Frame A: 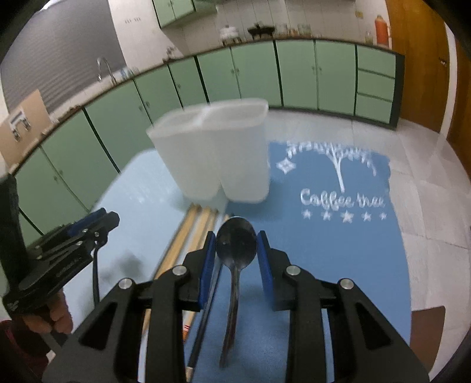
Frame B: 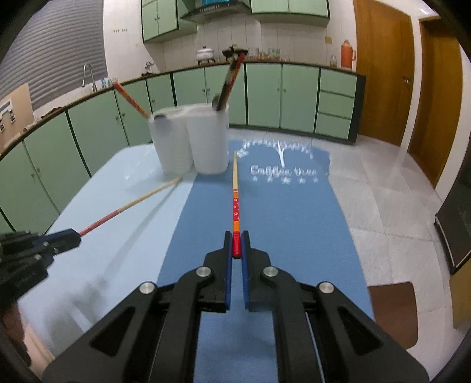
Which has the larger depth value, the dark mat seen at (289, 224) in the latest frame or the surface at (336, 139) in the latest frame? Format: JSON {"value": "surface at (336, 139) in the latest frame"}
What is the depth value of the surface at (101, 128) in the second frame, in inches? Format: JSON {"value_in": 45.5}
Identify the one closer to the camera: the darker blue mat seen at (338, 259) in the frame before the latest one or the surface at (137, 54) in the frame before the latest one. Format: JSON {"value": "darker blue mat seen at (338, 259) in the frame before the latest one"}
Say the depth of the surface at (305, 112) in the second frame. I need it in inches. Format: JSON {"value_in": 62.3}
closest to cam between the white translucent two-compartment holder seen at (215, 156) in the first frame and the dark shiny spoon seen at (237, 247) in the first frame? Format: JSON {"value": "dark shiny spoon"}
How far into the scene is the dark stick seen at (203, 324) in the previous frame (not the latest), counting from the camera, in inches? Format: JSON {"value_in": 5.9}
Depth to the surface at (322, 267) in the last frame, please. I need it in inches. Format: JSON {"value_in": 7.3}
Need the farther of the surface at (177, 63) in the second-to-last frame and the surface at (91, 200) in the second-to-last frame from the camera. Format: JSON {"value": "surface at (177, 63) in the second-to-last frame"}
